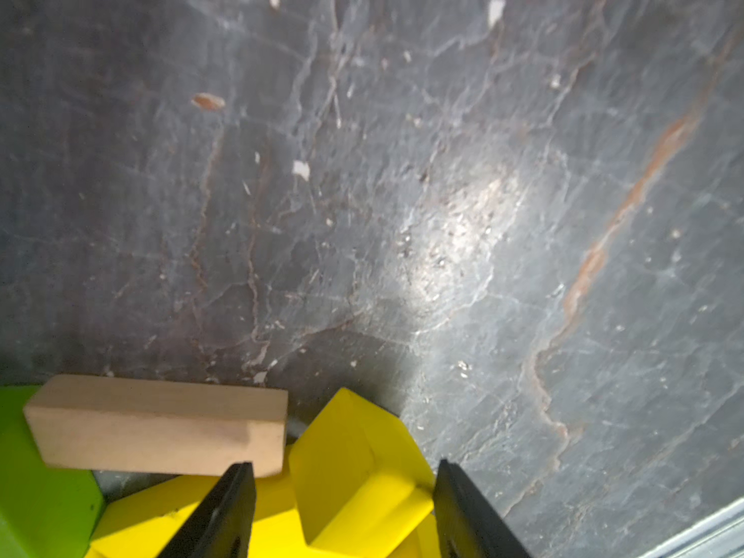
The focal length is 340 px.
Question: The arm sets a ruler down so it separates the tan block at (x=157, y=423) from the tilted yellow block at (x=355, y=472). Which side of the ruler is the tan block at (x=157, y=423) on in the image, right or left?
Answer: left

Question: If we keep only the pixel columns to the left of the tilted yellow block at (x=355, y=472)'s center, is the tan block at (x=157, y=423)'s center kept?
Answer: yes

